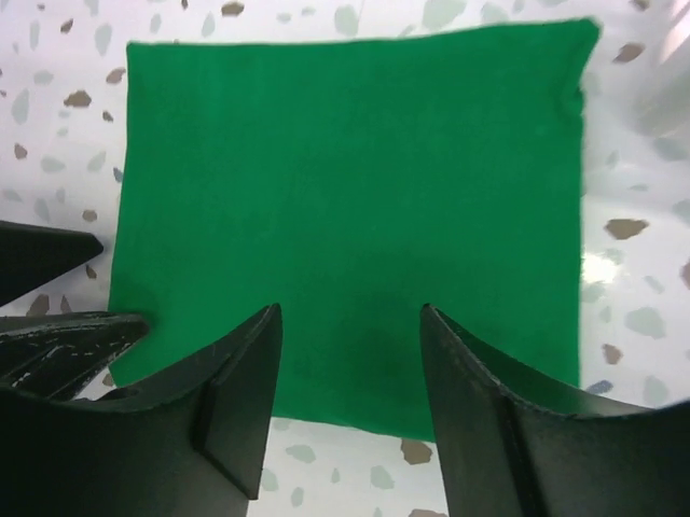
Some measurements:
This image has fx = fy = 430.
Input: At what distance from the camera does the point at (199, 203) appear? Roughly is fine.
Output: 9 inches
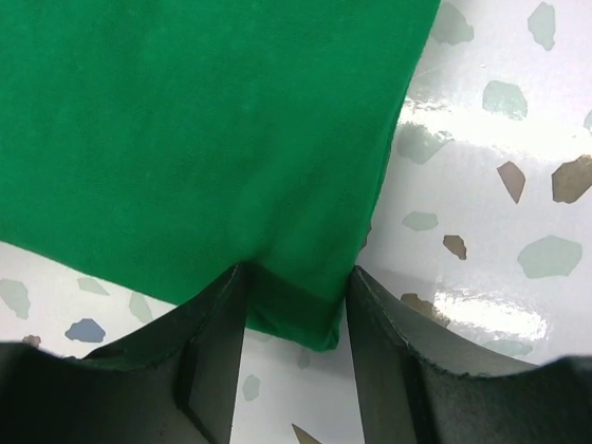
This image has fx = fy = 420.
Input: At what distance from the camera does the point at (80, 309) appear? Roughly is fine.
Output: 7 inches
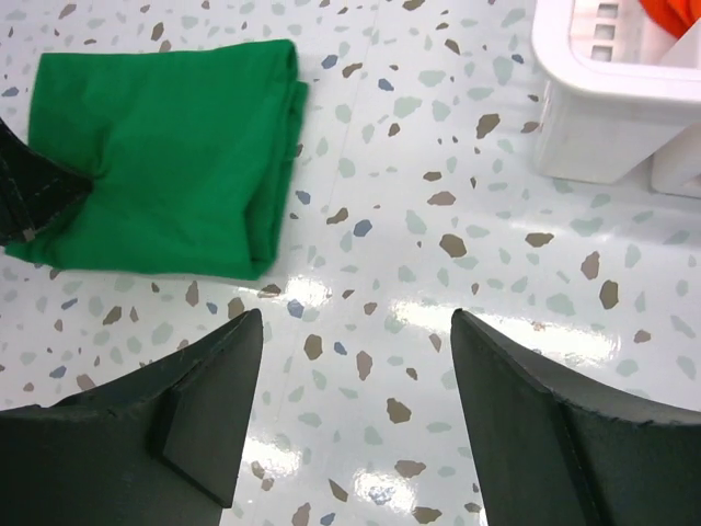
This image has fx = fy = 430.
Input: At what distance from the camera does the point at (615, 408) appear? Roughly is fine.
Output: 3 inches
